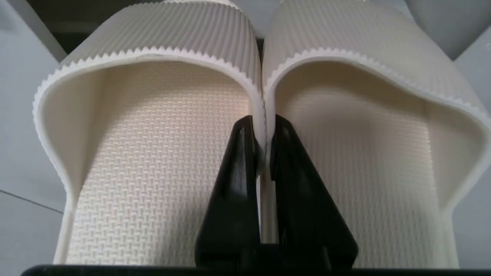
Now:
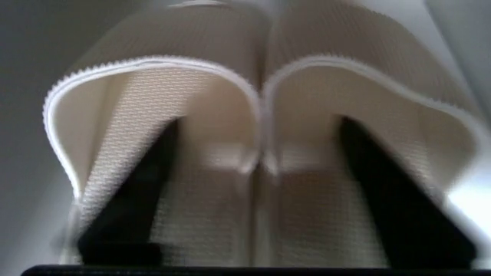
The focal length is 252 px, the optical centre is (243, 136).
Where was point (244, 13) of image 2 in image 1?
out of view
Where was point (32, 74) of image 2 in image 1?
out of view
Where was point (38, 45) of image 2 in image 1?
out of view
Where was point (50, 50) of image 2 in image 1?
out of view
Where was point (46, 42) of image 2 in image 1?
out of view
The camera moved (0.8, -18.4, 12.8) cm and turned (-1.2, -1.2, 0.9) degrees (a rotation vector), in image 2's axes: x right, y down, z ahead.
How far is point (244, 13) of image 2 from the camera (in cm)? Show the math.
In image 1: out of view, so can't triangulate
Estimated depth ~ 21.3 cm
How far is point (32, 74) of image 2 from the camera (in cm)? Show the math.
In image 1: out of view, so can't triangulate
Estimated depth ~ 22.0 cm
